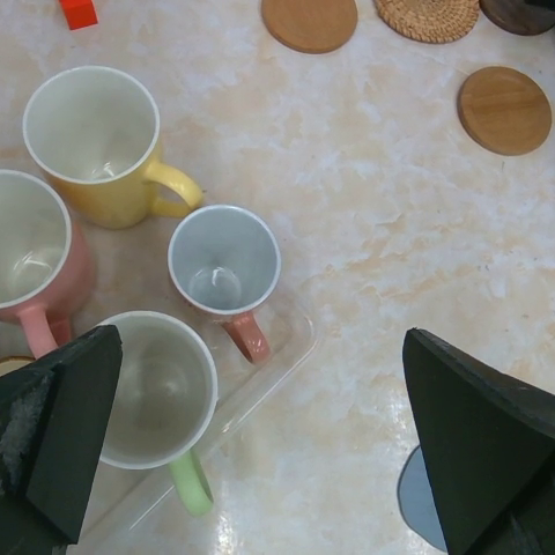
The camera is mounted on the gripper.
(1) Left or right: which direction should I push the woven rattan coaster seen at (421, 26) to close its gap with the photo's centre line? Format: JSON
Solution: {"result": "left"}
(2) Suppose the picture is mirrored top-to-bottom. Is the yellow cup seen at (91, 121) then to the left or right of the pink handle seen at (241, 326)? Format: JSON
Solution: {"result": "left"}
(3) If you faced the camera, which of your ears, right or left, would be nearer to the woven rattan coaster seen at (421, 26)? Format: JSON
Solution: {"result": "left"}
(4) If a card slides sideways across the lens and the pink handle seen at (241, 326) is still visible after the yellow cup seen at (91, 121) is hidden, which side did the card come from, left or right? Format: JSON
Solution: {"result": "left"}
